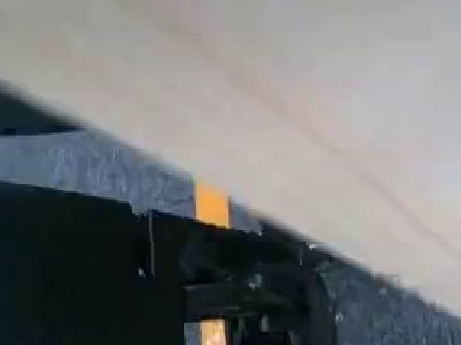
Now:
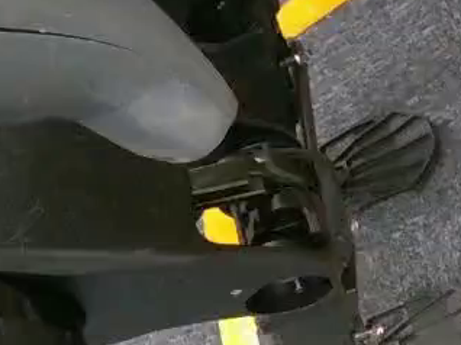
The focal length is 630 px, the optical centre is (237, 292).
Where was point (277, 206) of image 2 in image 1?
[265, 328]
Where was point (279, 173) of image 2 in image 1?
[271, 298]
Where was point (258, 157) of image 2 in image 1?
[252, 283]
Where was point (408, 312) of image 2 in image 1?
out of view
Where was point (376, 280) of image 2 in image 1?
[357, 332]
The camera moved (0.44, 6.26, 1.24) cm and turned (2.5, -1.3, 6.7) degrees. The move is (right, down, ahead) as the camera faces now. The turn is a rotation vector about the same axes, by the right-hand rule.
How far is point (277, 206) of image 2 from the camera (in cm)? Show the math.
Same point in image 1: (265, 328)
Lens distortion: small
Without the rotation = (265, 328) rotated by (-2.5, 1.3, -6.7) degrees = (285, 351)
Parallax in y = 351 − 206 = 145 px
Pixels from centre = 351 − 292 = 59 px
Depth = (focal length × move down − pixels from centre × move ahead) ÷ parallax = (630 × 6.26 − 59 × 1.24) ÷ 145 = (3943.8 − 73.16) ÷ 145 = 3870.64 ÷ 145 = 26.7 cm
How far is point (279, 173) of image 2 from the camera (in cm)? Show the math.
Same point in image 1: (271, 298)
Lens distortion: small
Without the rotation = (271, 298) rotated by (-2.5, 1.3, -6.7) degrees = (287, 321)
Parallax in y = 321 − 173 = 148 px
Pixels from centre = 321 − 292 = 29 px
Depth = (focal length × move down − pixels from centre × move ahead) ÷ parallax = (630 × 6.26 − 29 × 1.24) ÷ 148 = (3943.8 − 35.96) ÷ 148 = 3907.84 ÷ 148 = 26.4 cm
